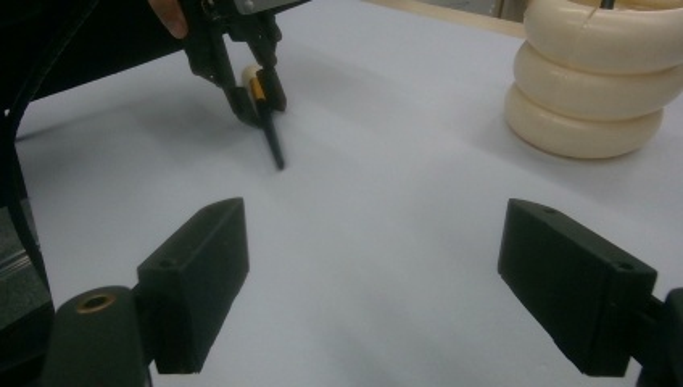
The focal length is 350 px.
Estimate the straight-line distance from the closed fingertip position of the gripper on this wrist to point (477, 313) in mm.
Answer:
107

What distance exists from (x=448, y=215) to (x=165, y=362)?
194mm

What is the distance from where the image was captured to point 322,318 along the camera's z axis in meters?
0.188

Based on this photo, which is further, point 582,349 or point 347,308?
point 347,308

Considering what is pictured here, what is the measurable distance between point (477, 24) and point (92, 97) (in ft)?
1.661

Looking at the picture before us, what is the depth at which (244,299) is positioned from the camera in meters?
0.202

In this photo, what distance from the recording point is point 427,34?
441 mm

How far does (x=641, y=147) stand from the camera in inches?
10.11

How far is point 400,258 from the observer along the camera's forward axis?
21.0 cm

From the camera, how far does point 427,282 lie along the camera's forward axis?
0.197m

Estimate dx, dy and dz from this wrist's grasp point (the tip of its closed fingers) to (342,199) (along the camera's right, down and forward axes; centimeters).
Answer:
(-0.7, -0.5, 13.8)

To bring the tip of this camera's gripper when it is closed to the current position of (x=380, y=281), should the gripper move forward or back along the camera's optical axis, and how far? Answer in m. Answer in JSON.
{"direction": "forward", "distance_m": 0.089}

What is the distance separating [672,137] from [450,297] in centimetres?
22.6

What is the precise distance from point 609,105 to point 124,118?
419mm

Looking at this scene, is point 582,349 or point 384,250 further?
point 384,250

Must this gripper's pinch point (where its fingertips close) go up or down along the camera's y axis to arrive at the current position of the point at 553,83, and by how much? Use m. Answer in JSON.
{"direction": "up", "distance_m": 0.082}

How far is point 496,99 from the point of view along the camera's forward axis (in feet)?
1.053

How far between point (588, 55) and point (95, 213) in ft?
1.151

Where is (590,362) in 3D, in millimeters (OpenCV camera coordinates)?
(51, 34, 71)

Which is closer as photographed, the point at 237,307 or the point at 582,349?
the point at 582,349

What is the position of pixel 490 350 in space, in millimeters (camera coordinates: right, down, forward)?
(73, 75, 167)

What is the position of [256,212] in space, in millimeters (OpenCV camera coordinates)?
(-59, 12, 250)

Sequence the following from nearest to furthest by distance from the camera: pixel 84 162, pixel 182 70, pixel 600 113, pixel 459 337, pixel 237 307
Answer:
pixel 459 337 < pixel 237 307 < pixel 600 113 < pixel 84 162 < pixel 182 70

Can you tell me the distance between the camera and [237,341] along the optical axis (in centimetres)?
18.4

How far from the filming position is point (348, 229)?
23.0cm

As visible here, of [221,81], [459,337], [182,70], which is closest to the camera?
[459,337]

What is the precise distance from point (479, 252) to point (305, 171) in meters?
0.140
